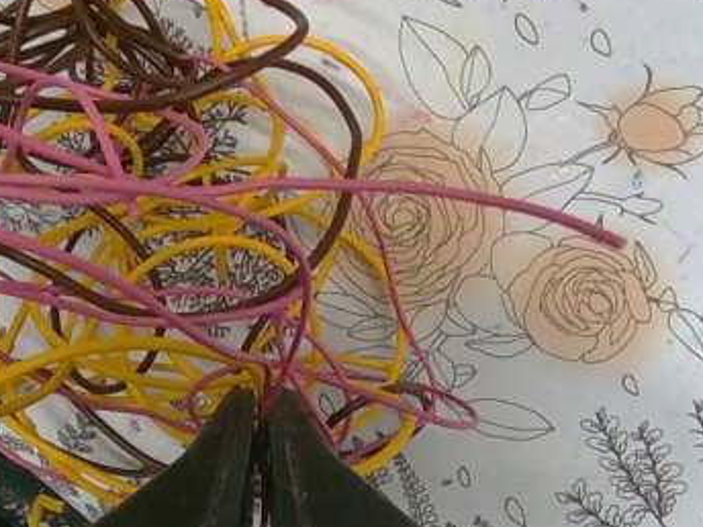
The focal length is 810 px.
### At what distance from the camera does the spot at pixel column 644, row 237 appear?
17.4 centimeters

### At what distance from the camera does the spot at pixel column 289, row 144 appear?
18.8 centimeters

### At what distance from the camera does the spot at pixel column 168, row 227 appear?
18.0 centimeters

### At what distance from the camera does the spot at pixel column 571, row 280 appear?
17.6 centimeters

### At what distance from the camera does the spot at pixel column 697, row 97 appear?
17.2 centimeters

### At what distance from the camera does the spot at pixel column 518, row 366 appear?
17.8 centimeters

